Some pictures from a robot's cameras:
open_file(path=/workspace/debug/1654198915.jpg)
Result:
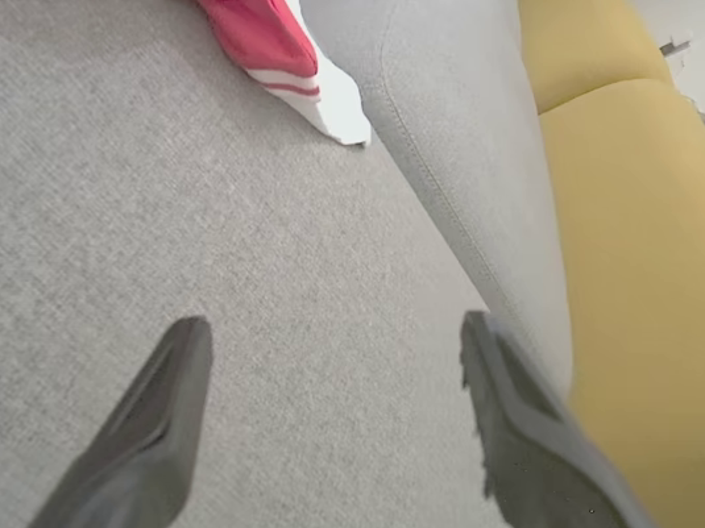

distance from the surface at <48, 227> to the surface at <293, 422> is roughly 105 mm
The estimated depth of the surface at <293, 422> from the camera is 225 mm.
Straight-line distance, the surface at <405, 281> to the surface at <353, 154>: 77 mm.
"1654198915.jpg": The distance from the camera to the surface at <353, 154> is 367 mm.
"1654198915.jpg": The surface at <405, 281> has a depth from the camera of 357 mm.
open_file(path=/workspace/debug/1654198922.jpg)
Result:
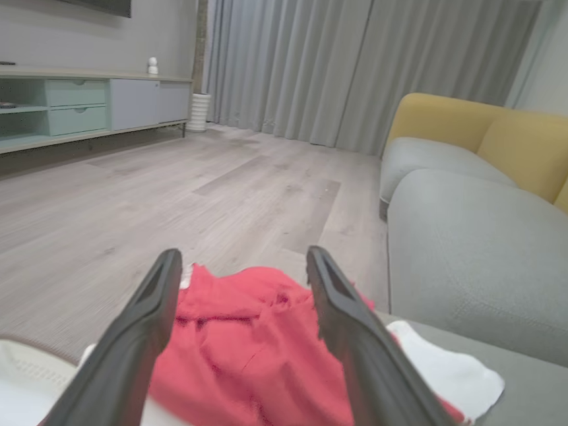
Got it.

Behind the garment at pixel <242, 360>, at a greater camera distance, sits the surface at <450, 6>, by 2945 mm.
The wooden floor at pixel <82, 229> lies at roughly 1164 mm from the camera.
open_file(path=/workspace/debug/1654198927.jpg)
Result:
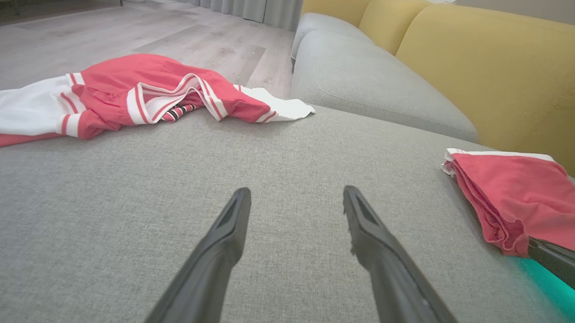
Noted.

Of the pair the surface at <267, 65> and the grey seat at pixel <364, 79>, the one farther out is the surface at <267, 65>.
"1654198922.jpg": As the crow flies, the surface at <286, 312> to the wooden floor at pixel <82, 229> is 1198 mm.
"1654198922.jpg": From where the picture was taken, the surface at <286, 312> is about 257 mm away.
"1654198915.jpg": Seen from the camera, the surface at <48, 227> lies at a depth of 169 mm.
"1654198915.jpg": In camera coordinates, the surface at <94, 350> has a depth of 169 mm.
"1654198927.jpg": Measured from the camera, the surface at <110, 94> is 276 mm away.
